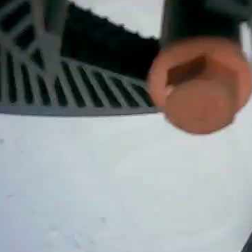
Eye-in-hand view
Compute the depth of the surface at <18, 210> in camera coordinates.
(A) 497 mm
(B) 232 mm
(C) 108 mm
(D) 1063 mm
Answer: (B) 232 mm
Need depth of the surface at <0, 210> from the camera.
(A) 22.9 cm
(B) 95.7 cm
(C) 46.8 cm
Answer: (A) 22.9 cm
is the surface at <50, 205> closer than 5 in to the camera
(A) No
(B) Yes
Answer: (A) No
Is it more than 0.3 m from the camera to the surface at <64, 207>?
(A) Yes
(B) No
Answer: (B) No
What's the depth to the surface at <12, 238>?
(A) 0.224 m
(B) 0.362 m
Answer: (A) 0.224 m
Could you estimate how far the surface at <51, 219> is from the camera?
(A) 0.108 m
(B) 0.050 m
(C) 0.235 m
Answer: (C) 0.235 m
